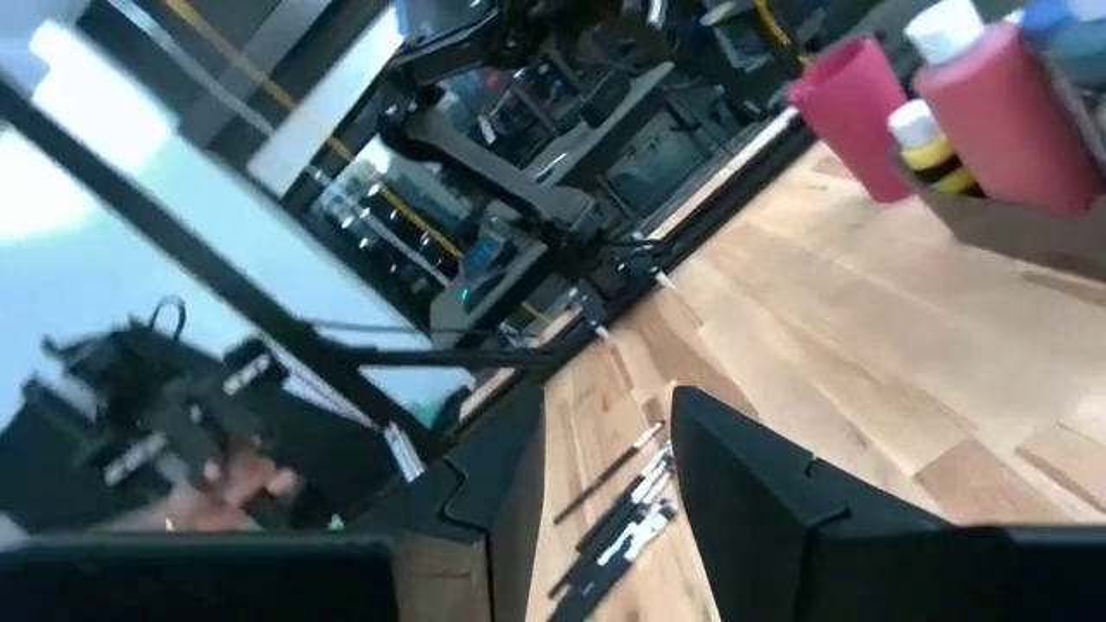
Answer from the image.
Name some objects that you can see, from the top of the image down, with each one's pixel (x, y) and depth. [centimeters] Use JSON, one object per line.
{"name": "pink plastic cup", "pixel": [849, 94], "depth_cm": 44.9}
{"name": "pink paint bottle", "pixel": [991, 97], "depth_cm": 28.5}
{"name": "yellow paint bottle", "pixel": [925, 147], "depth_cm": 37.4}
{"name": "black marker", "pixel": [638, 488], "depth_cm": 46.8}
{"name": "black marker", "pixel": [629, 514], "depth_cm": 45.4}
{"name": "black marker", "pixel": [617, 560], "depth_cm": 42.3}

